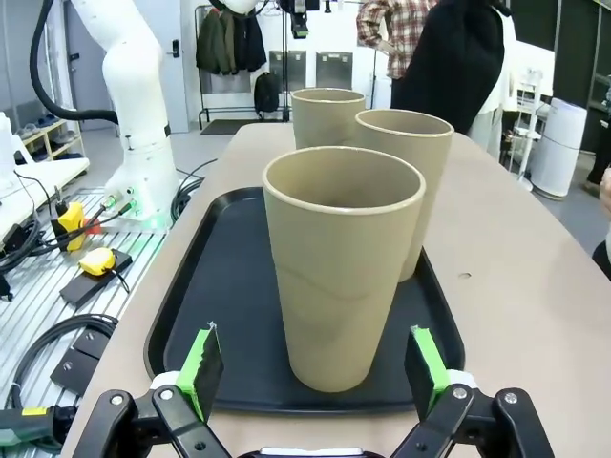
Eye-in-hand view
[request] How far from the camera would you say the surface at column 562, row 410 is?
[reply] 18.0 cm
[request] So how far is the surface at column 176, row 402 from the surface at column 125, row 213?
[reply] 70.2 cm
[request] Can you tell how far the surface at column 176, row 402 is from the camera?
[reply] 9.0 cm
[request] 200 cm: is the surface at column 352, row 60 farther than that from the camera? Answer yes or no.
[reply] yes
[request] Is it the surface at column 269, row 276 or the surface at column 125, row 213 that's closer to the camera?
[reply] the surface at column 269, row 276
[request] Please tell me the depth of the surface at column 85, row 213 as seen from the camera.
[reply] 70.7 cm
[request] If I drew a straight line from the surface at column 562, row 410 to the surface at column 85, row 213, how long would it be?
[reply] 88.6 cm
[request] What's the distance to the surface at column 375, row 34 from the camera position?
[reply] 180.0 cm
